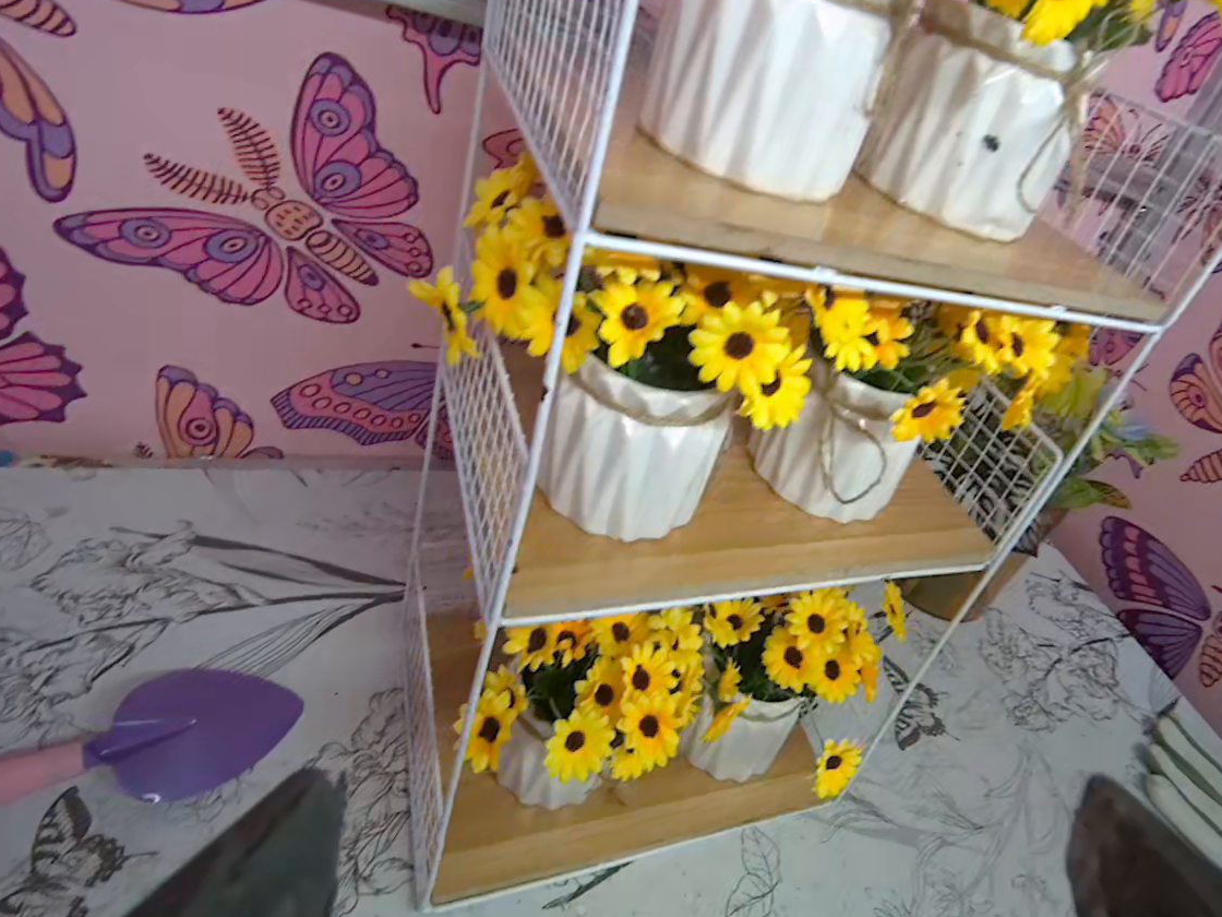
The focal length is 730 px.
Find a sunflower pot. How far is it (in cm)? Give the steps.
Location: (774, 37)
Edge pixels: (662, 18), (873, 92)
Apparent size = sqrt((873 - 662)**2 + (92 - 18)**2) = 224 px
True size ~ 8.1 cm
Distance from the camera = focal length * true size / apparent size = 730 * 8.1 / 224 = 26.4 cm
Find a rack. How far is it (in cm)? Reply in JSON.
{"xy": [555, 42], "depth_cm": 26.0}
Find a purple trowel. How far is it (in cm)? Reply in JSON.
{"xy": [199, 724], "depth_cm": 44.9}
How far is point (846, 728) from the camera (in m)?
0.62
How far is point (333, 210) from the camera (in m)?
0.58
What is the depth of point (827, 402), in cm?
38.1
